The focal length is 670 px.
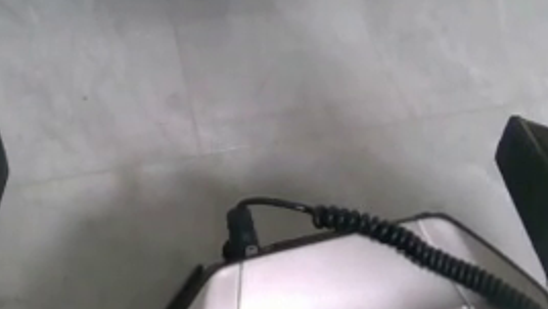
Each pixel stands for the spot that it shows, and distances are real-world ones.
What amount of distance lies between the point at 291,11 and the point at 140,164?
0.976 ft

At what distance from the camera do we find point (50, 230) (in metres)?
0.752

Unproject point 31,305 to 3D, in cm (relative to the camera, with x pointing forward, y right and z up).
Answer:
(72.7, -27.4, -17.1)

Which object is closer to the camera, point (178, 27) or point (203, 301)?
point (203, 301)

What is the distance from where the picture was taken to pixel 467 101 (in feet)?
3.185

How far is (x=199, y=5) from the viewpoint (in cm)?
87.1

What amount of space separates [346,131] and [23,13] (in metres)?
0.438

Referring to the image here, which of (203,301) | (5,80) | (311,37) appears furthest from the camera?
(311,37)

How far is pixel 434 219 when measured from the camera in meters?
0.653

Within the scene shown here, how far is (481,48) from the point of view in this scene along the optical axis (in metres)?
0.998

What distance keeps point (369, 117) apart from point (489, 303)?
1.118 feet

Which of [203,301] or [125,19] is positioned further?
[125,19]

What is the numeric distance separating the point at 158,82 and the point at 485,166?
0.467 m

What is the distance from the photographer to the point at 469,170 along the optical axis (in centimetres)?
94.6

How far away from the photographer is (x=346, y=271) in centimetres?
60.6

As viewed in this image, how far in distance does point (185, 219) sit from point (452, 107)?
0.414 metres

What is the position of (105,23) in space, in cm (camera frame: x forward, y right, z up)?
(82.5, -21.3, 16.3)

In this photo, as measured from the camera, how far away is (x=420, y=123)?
0.940 meters

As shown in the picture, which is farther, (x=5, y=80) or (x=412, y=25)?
(x=412, y=25)

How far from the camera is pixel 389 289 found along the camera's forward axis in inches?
24.32

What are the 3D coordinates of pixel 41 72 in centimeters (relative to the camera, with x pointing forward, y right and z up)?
(78.8, -28.2, 9.9)

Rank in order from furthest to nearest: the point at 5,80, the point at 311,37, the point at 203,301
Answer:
1. the point at 311,37
2. the point at 5,80
3. the point at 203,301

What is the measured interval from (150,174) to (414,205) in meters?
0.354
